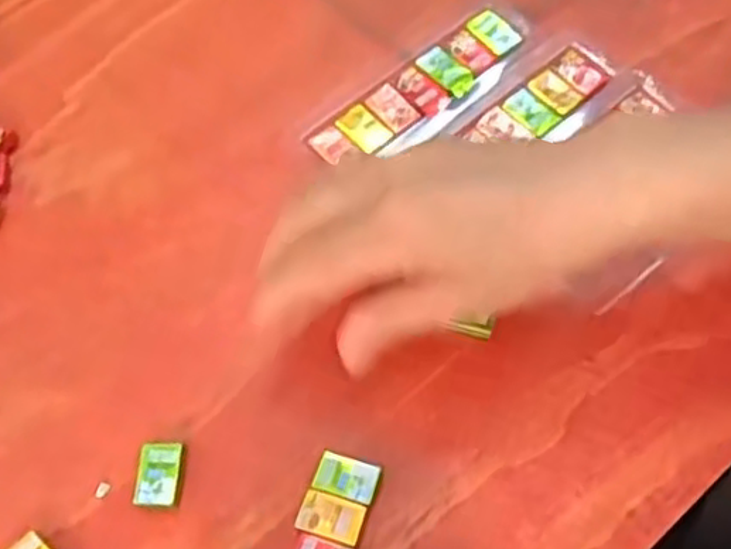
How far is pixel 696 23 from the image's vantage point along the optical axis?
437 mm

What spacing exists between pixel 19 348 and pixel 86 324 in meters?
0.030

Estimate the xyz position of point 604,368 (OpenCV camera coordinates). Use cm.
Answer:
(10.5, 4.2, 35.4)

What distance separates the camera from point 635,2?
0.447 meters

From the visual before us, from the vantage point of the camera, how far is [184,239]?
1.299 feet

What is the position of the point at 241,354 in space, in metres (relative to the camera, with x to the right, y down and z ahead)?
(-0.053, 0.036, 0.360)

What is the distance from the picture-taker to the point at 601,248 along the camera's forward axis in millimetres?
286

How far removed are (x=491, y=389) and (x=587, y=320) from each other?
0.054 m

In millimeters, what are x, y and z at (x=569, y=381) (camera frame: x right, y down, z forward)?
(89, 47, 353)

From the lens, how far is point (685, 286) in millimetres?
365

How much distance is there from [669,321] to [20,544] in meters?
0.285

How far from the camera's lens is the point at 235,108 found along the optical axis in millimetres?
430

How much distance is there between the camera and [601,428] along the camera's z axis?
341mm

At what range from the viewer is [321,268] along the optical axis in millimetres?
300

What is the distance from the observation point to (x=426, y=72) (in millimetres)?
419
